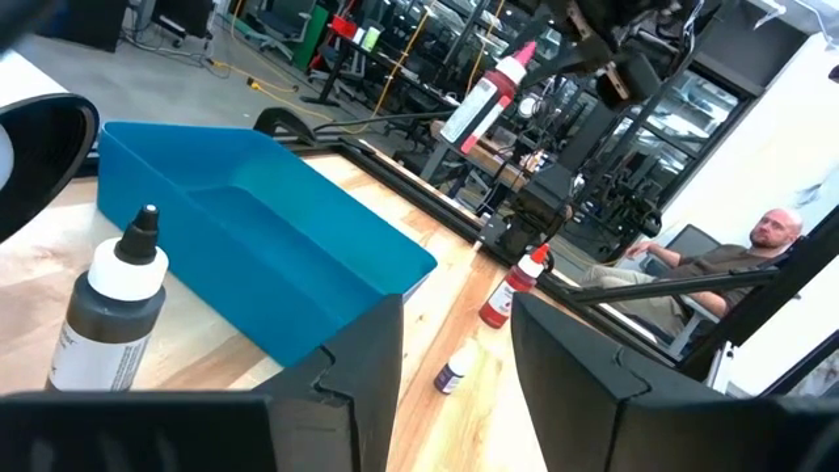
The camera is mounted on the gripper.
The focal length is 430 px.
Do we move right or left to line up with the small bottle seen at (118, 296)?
Pretty sure it's left.

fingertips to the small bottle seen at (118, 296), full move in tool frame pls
Shift 13.6 cm to the left, 2.6 cm down and 5.9 cm forward.

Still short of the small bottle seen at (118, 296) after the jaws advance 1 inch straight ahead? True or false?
True

